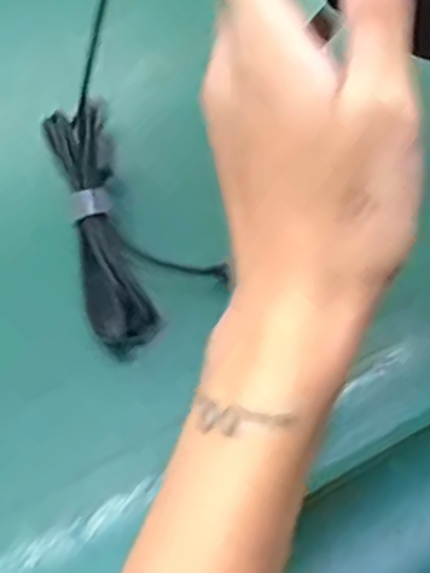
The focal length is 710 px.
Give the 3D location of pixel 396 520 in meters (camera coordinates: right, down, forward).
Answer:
(0.073, 0.093, 0.289)

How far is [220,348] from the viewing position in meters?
0.229

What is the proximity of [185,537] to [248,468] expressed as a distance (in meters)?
0.029

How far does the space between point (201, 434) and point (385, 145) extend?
10.4 centimetres

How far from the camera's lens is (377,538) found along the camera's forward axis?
28.6cm

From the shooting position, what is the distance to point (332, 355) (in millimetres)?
212

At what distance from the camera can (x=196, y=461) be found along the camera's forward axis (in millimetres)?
223

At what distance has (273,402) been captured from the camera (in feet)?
0.687

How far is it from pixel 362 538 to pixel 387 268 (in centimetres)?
13.0

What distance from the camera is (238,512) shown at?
8.18 inches

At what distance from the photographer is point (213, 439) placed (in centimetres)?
21.9

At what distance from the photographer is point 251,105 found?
212 millimetres

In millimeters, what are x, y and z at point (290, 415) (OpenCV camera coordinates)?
(22, 37, 209)

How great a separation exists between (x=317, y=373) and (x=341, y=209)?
0.160ft

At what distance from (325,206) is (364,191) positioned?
0.012 m

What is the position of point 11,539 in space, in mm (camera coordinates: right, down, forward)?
(-83, 104, 299)

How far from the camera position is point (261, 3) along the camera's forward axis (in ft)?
0.699
